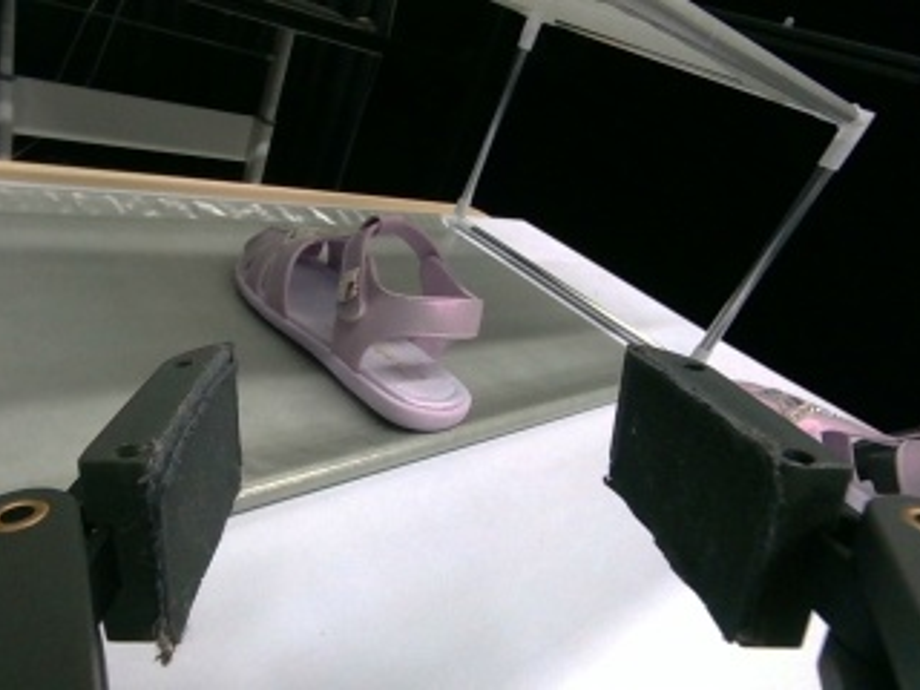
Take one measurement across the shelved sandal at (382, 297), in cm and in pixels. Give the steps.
True size ≈ 8.4 cm
Edges: (325, 365), (429, 243)
Size in the image = √((429 − 325)² + (365 − 243)²) = 160 px
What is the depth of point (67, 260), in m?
0.33
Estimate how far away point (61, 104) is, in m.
1.73
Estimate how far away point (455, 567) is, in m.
0.23
